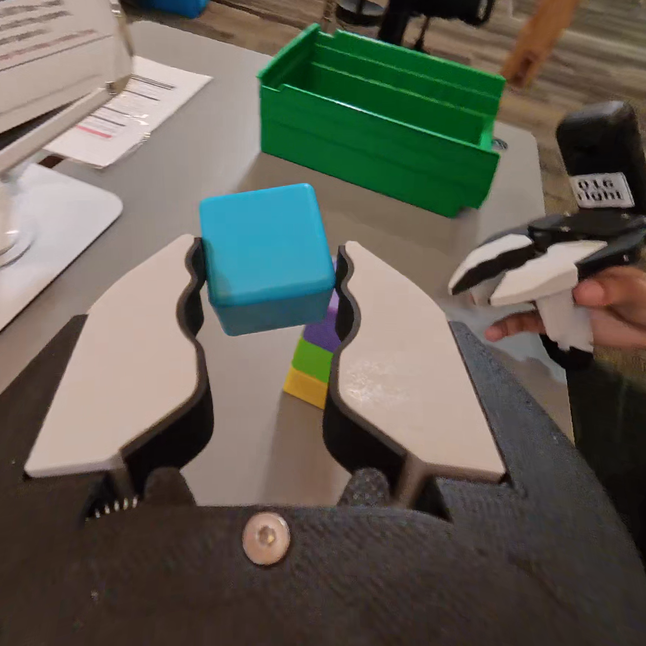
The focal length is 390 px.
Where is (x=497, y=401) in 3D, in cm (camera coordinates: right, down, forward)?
(3.1, 1.3, 8.0)

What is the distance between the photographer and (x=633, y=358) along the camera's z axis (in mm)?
1412

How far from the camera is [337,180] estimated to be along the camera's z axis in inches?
19.53

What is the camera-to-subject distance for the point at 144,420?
0.223 feet

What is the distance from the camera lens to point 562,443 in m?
0.075

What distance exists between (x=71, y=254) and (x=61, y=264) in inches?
0.52

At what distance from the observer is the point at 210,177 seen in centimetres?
44.7

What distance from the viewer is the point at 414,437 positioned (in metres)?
0.072

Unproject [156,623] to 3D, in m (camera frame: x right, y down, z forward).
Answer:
(-0.019, 0.032, 0.046)

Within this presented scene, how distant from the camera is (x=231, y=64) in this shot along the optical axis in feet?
2.016

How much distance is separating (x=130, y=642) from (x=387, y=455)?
0.139 ft

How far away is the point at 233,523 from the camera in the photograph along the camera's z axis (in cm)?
5.4

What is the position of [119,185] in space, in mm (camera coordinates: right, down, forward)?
(-237, -161, 409)

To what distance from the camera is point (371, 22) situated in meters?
2.667
